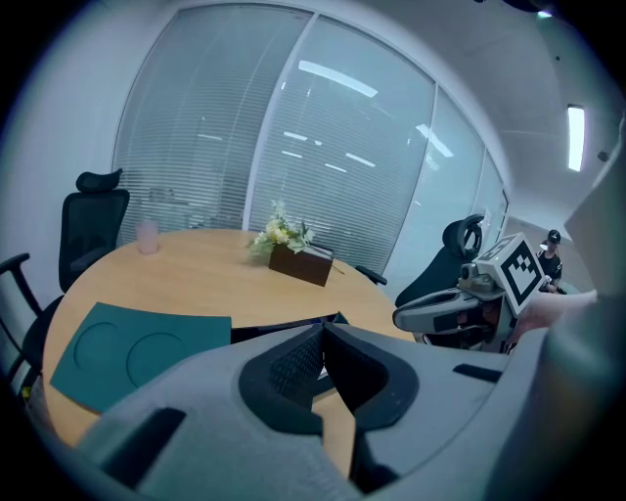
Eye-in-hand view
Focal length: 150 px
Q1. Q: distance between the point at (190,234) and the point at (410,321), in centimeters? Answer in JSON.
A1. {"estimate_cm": 80.4}

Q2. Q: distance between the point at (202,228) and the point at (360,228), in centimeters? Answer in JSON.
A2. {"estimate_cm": 101.4}

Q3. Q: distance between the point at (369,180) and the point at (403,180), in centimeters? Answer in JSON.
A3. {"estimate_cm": 29.5}

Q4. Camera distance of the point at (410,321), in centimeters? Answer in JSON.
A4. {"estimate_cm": 15.0}

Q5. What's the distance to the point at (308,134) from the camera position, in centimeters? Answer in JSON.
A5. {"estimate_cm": 70.8}

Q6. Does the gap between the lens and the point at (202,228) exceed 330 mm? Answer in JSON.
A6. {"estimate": true}

